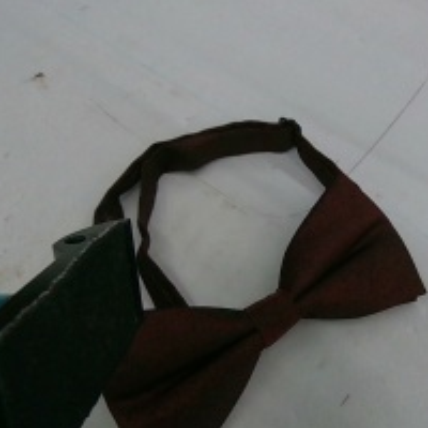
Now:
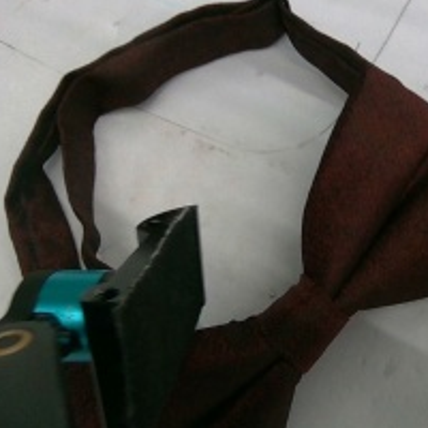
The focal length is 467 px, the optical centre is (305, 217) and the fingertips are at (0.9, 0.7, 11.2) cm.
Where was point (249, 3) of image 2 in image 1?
[276, 124]
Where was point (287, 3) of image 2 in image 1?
[300, 129]
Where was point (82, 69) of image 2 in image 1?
[165, 142]
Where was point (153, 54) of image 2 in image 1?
[210, 142]
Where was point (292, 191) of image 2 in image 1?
[280, 242]
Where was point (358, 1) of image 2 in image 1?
[345, 136]
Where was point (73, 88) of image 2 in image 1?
[157, 152]
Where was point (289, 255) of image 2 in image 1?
[271, 279]
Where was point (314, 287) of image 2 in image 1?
[283, 292]
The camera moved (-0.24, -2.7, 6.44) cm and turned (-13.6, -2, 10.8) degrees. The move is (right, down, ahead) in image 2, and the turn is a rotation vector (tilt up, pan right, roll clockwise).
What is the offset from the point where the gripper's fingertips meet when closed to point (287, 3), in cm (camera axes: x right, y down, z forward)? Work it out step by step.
In image 1: (300, 129)
Lens distortion: small
Without the rotation = (300, 129) rotated by (13.6, 2, -10.8) degrees = (288, 8)
Disparity in y = 8 - 3 = 5 px, too small to triangulate
Depth by eye ≈ 13.5 cm
Right of the camera = (x - centre x) * depth / focal length = (287 - 305) * 13.5 / 467 = -0.5 cm
Down from the camera = (y - centre y) * depth / focal length = (3 - 217) * 13.5 / 467 = -6.2 cm
Offset = (right, down, depth) - fingertips = (-0.5, -6.2, 13.5) - (0.9, 0.7, 11.2) = (-1.4, -6.9, 2.3) cm
Would the fingertips close on that exact spot? no
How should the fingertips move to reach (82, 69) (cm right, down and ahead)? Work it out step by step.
In image 1: (165, 142)
Lens distortion: small
Without the rotation = (165, 142) rotated by (13.6, 2, -10.8) degrees = (152, 52)
Disparity in x = 152 - 82 = 70 px
Pixels from centre = 152 - 305 = -153 px
Depth = (focal length * move right - pixels from centre * move ahead) / disparity = (467 * (-0.24) - (-153) * 6.44) / 70 = (-112.08 - (-985.32)) / 70 = 873.24 / 70 = 12.5 cm
Right of the camera = (x - centre x) * depth / focal length = (82 - 305) * 12.5 / 467 = -6.0 cm
Down from the camera = (y - centre y) * depth / focal length = (69 - 217) * 12.5 / 467 = -4.0 cm
Offset = (right, down, depth) - fingertips = (-6.0, -4.0, 12.5) - (0.9, 0.7, 11.2) = (-6.9, -4.7, 1.3) cm
Would the fingertips close on that exact spot? no
